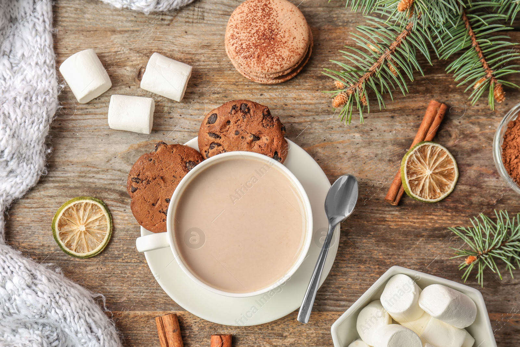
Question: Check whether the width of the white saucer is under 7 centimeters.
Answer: No

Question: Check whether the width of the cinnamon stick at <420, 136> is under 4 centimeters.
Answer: Yes

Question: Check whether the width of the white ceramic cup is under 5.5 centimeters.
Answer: No

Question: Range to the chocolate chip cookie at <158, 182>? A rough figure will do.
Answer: 36 centimeters

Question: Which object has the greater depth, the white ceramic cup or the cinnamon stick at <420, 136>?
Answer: The cinnamon stick

